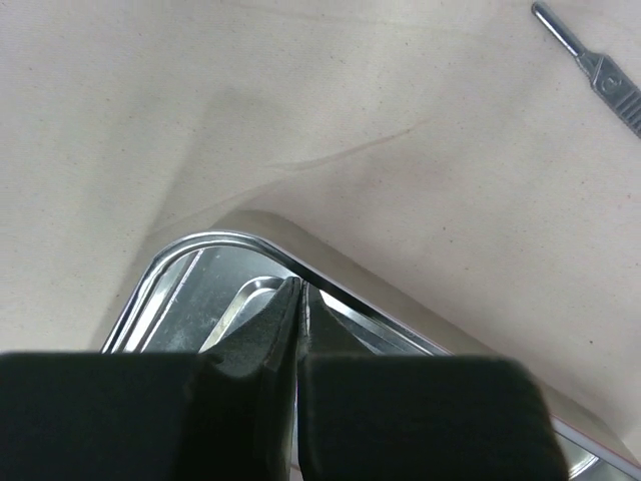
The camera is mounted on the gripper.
what depth is pixel (424, 82) at
(a) 3.5 in
(b) 5.4 in
Answer:
(b)
Tell me the distance from the viewpoint to pixel (497, 235).
(a) 3.7 in
(b) 6.1 in
Answer:
(b)
Would you say pixel (295, 309) lies more than 2 in from where the camera is?
(a) No
(b) Yes
Answer:
(b)
